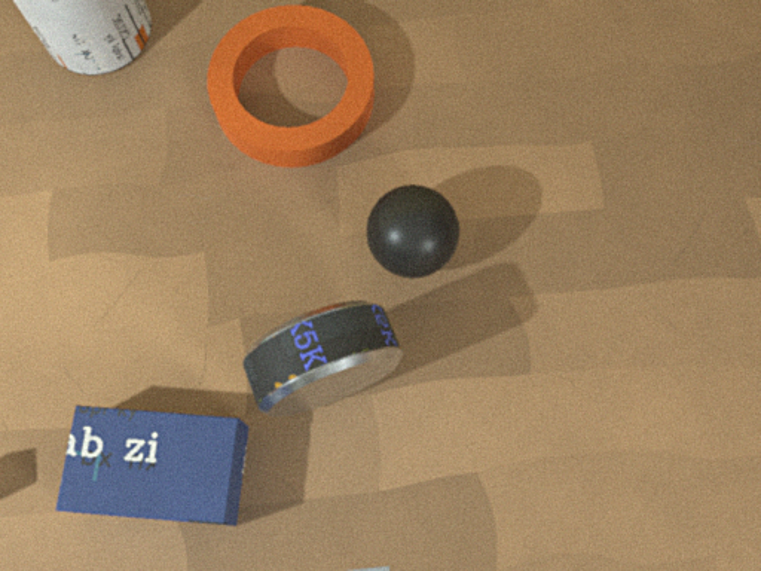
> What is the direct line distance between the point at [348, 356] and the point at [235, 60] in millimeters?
Around 234 mm.
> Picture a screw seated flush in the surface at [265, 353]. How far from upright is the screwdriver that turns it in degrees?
Around 40 degrees.
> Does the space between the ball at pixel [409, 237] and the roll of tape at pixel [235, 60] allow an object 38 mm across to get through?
Yes.
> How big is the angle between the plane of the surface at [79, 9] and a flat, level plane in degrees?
Around 90 degrees.
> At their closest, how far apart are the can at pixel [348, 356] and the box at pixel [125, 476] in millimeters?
Around 13 mm.
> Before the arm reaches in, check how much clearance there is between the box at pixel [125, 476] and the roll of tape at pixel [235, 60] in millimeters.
Around 171 mm.
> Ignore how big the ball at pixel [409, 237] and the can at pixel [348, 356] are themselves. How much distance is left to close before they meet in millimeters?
Around 29 mm.
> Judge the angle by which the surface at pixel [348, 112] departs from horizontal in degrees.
Around 1 degree.
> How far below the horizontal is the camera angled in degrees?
Around 72 degrees.
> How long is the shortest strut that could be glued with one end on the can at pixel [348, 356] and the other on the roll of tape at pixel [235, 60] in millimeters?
Around 118 mm.
